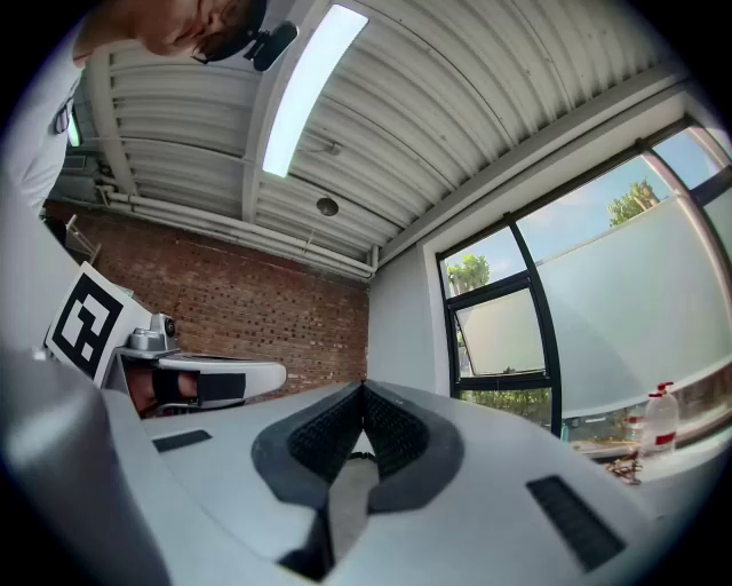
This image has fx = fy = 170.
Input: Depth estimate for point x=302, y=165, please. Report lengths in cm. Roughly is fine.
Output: 136 centimeters
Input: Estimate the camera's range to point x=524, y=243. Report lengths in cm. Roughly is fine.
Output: 116 centimeters
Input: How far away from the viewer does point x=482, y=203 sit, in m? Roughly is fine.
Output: 1.34 meters
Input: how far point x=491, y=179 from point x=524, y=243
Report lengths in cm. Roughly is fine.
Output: 64 centimeters
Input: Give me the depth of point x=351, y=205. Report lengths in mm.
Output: 1811 millimeters
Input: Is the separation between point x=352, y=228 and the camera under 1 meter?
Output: no
